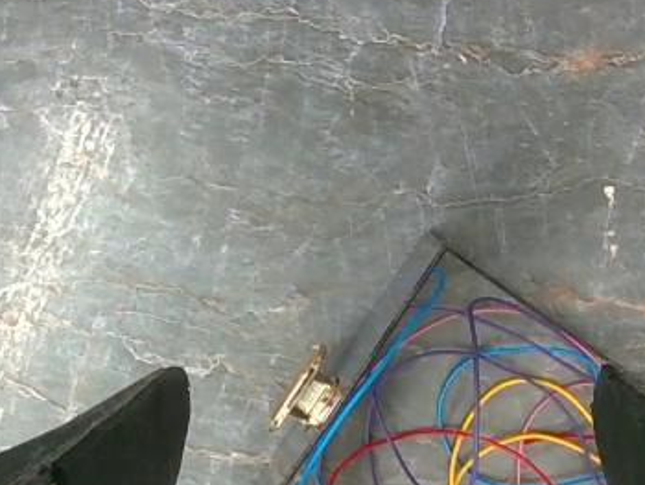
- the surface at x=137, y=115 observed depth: 31.1 cm
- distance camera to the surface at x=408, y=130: 30.6 cm
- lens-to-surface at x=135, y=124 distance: 31.2 cm
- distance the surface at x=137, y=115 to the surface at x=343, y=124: 8.5 cm
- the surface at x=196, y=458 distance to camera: 32.4 cm
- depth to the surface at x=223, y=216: 31.3 cm
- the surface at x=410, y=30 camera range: 30.2 cm
